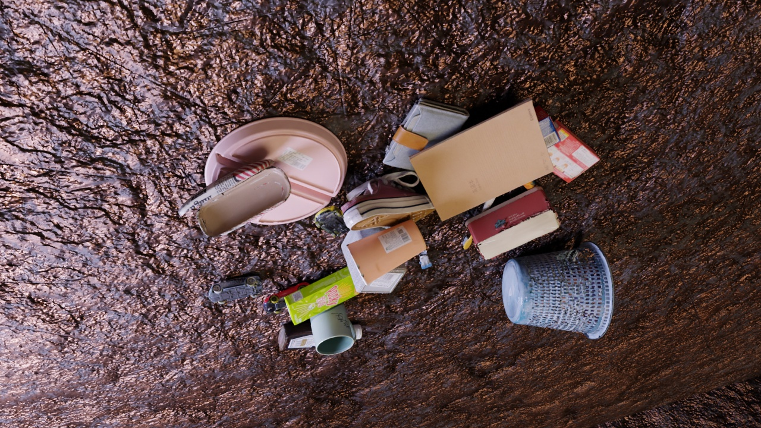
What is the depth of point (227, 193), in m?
0.775
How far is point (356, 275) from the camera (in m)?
0.998
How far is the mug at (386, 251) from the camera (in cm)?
93.8
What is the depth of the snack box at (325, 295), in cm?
114.1
